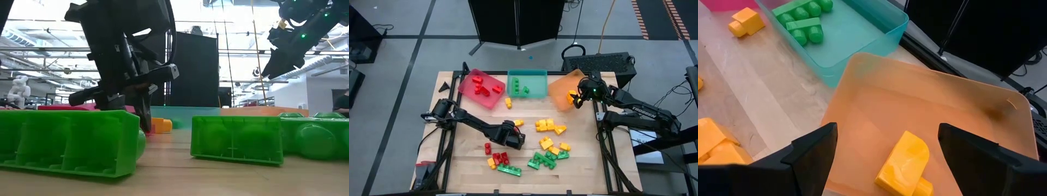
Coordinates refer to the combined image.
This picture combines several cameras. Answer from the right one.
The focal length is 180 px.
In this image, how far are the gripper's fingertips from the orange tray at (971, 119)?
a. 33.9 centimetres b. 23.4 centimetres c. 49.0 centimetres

b

